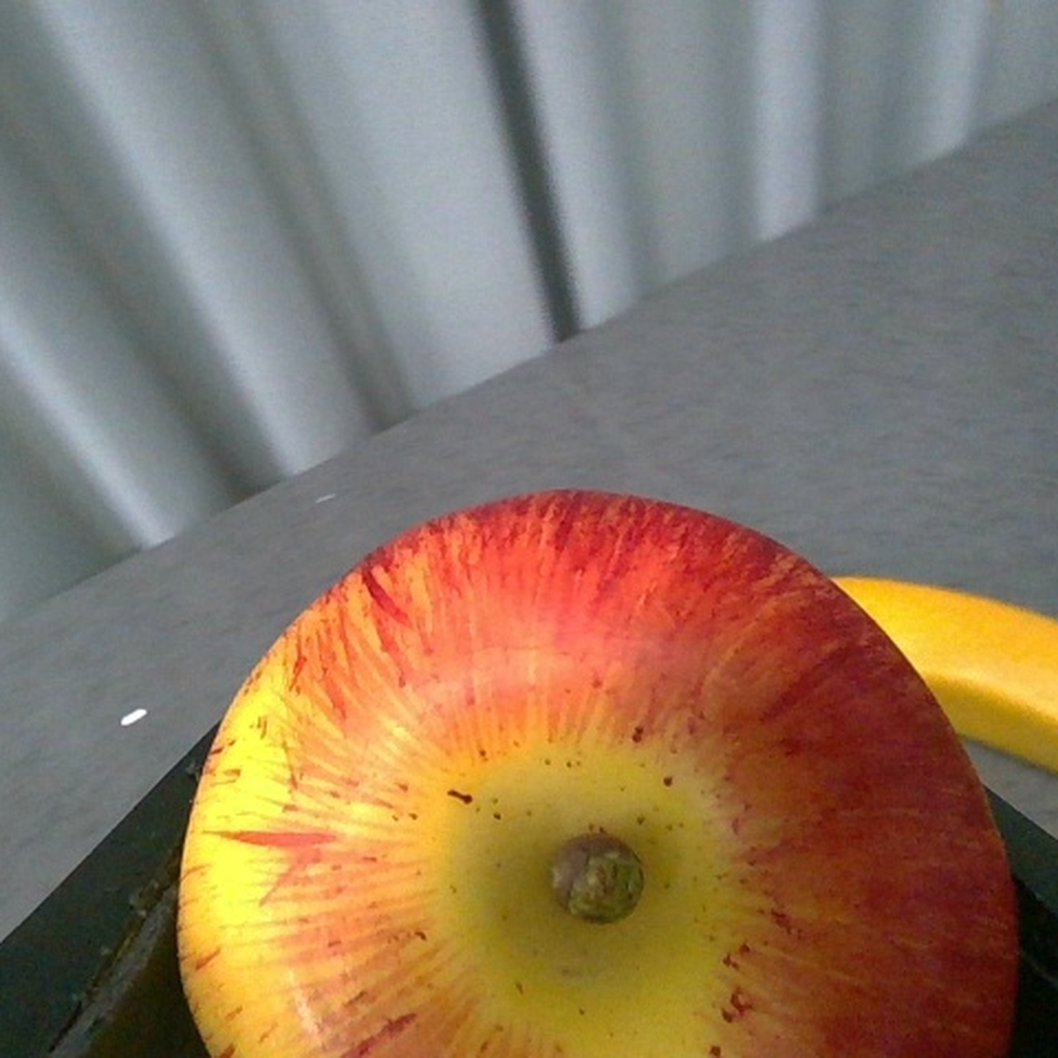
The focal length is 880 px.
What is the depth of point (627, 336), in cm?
45.9
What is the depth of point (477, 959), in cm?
6.1
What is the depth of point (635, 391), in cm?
42.3
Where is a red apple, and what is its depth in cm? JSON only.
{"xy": [602, 796], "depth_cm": 6.5}
